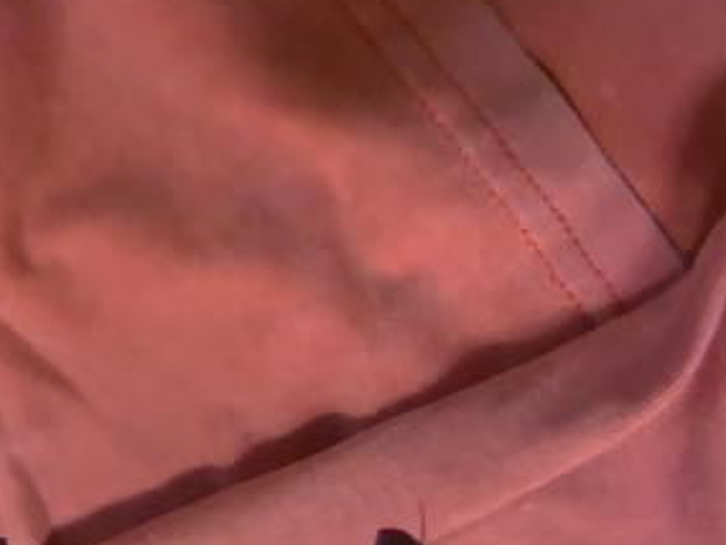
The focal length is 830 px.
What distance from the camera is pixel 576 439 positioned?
0.17m

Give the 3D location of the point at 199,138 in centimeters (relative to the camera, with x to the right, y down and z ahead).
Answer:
(-3.3, -2.7, 16.7)

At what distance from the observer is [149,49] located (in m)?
0.16

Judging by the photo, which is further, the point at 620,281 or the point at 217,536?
the point at 217,536

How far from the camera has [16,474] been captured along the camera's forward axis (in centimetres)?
19.2

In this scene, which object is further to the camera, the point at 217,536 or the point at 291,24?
the point at 217,536

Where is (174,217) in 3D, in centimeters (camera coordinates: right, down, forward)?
(-4.0, -1.2, 17.1)

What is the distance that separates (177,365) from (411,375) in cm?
5.1

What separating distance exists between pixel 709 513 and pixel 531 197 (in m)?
0.07

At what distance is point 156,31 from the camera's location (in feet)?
0.53

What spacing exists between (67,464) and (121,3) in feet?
0.35

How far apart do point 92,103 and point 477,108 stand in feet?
0.25

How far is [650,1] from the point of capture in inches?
6.05

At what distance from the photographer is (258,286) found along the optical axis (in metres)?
0.17

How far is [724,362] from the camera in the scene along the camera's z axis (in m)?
0.16

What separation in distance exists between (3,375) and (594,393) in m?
0.13

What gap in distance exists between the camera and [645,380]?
6.58 inches

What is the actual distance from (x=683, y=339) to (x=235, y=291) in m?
0.08

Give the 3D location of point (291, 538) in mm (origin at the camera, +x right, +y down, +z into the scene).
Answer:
(-16, 60, 185)

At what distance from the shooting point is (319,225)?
168mm
